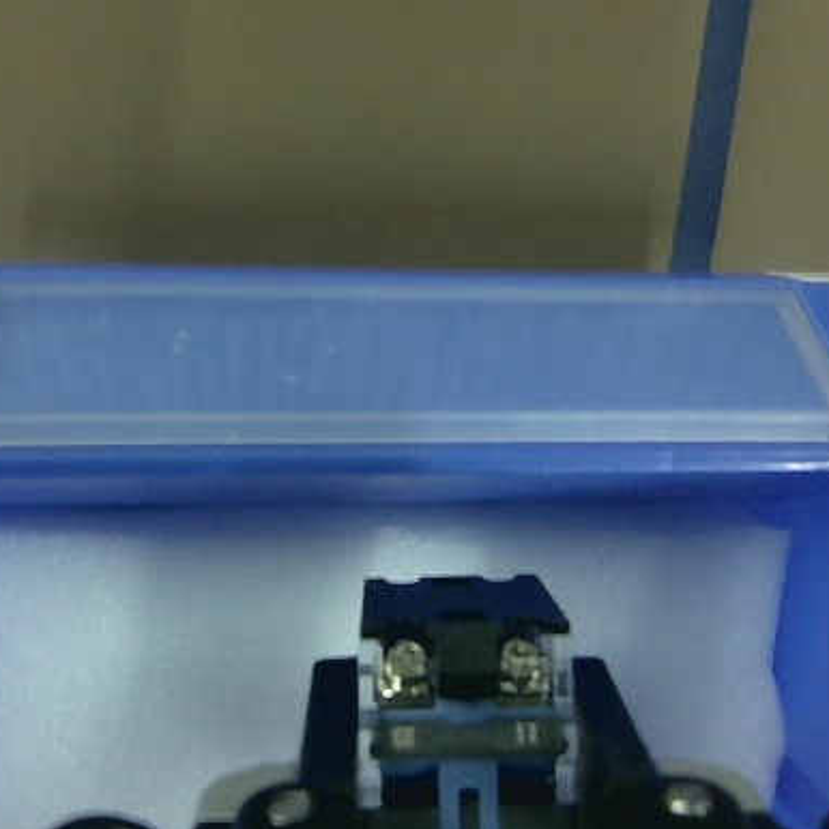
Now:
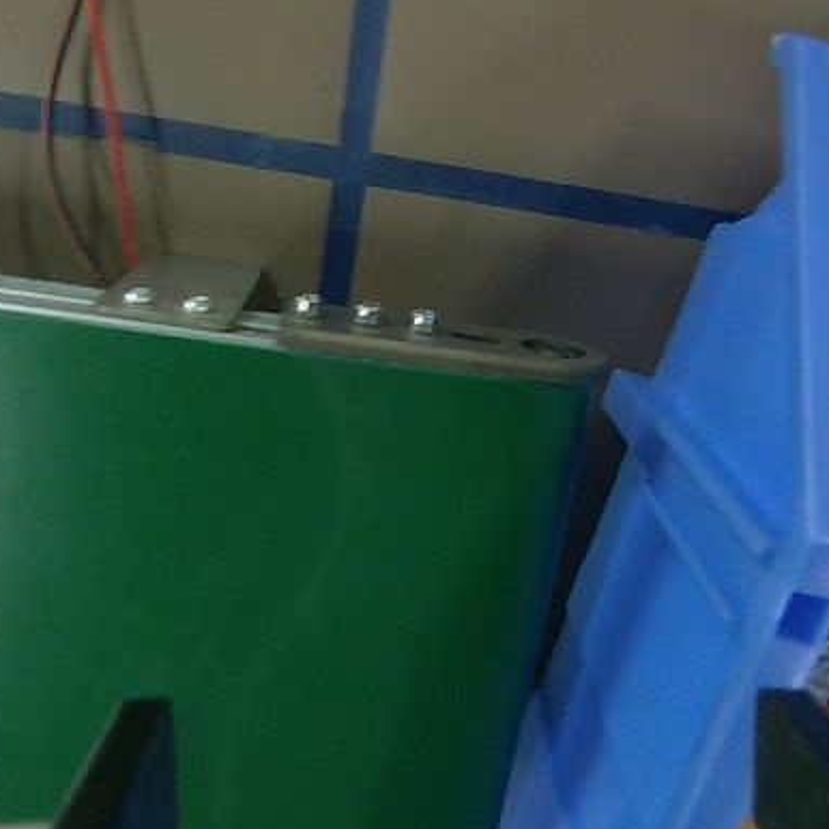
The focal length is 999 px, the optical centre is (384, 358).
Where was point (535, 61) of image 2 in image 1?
out of view
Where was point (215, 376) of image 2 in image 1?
out of view
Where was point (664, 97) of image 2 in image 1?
hidden
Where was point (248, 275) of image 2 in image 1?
out of view
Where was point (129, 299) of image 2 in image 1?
out of view
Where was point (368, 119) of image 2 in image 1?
out of view
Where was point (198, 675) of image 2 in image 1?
out of view
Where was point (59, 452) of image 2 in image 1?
out of view
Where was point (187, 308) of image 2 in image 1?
out of view
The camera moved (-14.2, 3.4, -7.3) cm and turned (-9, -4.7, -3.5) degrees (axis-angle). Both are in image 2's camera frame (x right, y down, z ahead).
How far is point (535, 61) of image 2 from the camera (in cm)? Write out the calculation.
Same point in image 1: out of view, so can't triangulate
Depth ≈ 29.0 cm
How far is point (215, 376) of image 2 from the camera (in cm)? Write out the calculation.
Same point in image 1: out of view, so can't triangulate
Depth ≈ 24.1 cm
